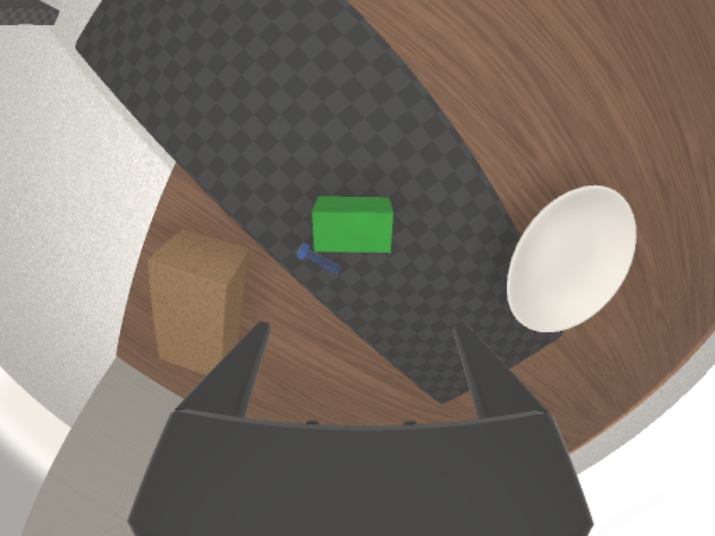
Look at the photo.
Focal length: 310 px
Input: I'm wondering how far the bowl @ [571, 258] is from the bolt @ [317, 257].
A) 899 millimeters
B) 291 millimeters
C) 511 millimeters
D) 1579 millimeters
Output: B
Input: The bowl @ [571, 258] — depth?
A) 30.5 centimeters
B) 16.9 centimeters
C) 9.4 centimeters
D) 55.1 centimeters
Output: A
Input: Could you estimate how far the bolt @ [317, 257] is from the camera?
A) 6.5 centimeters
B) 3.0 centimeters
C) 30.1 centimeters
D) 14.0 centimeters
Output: C
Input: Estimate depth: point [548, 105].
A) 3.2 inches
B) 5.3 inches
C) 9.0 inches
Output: C
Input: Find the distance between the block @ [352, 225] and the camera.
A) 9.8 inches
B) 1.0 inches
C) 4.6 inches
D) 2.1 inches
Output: A
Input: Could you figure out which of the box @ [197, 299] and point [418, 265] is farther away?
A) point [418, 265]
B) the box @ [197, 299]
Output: A
